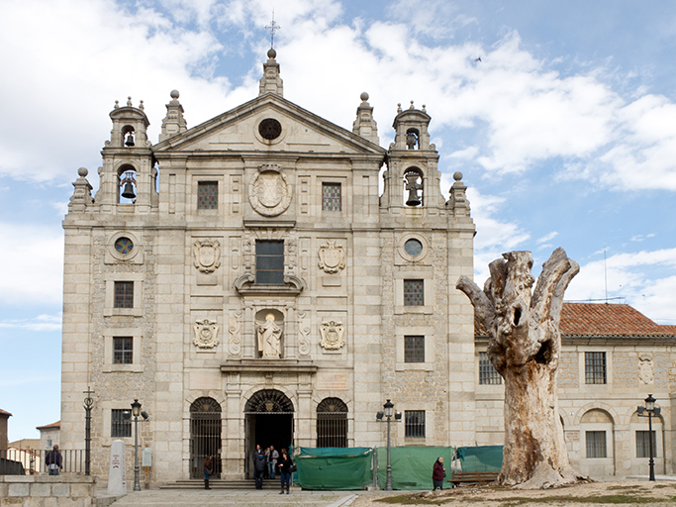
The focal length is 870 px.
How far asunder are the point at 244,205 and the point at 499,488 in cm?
1963

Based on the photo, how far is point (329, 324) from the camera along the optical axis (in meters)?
37.5

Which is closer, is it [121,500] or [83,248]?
[121,500]

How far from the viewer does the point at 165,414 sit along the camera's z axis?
36535 mm

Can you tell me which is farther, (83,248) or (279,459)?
(83,248)

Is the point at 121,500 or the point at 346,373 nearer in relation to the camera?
the point at 121,500

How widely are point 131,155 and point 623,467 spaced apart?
26286 mm

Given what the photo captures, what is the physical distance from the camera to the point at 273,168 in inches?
1515

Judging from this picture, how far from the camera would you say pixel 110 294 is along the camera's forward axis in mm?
37381

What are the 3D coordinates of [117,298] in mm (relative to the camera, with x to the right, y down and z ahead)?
(-9534, 1945, 37630)

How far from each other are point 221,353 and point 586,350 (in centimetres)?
1678

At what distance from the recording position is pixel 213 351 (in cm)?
3716

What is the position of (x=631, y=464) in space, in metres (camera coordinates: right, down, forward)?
(13.39, 9.63, 39.68)

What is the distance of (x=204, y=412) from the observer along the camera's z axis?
36.9m

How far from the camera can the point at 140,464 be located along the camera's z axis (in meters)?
36.1

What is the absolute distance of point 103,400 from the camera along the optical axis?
36.6 metres

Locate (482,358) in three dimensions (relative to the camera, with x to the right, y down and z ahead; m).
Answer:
(6.56, 4.79, 39.56)

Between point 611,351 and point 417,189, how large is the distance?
1179 centimetres

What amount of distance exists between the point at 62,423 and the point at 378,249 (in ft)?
50.2

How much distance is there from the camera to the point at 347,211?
127 feet

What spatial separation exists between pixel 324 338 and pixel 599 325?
532 inches
